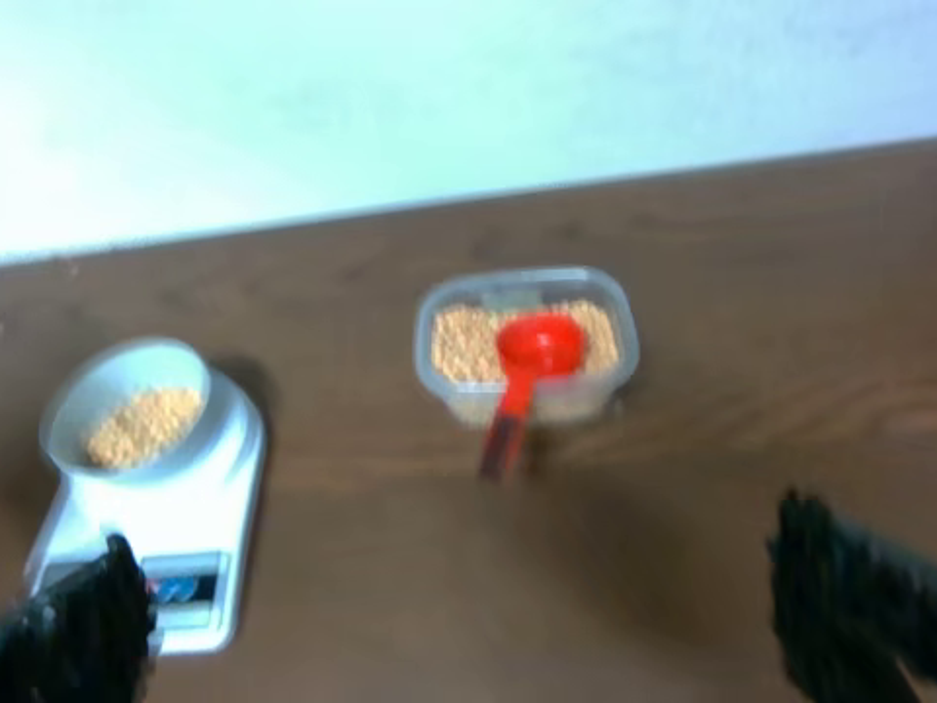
The distance from the fingertips to the scoop is 383 millimetres.
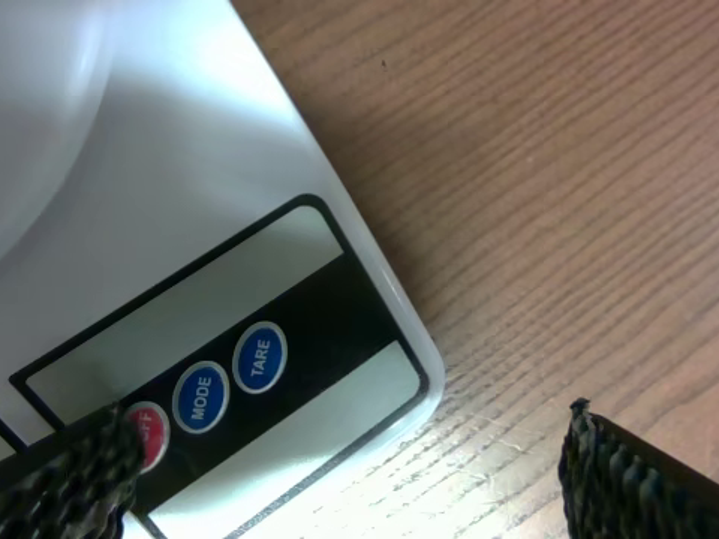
The distance from the fingertips to the scale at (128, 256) is 56 millimetres.
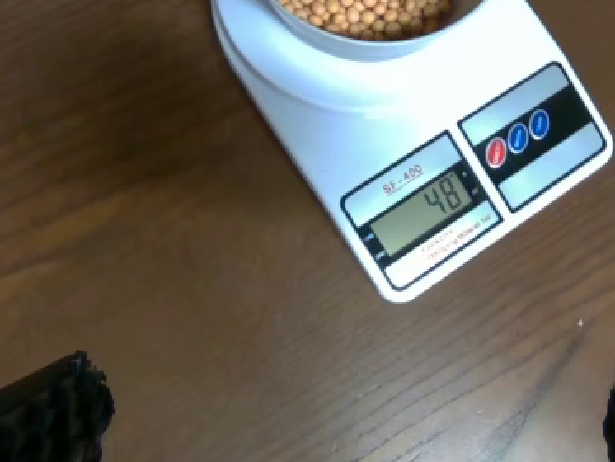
The distance from the fingertips to the scale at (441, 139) is 194 millimetres.
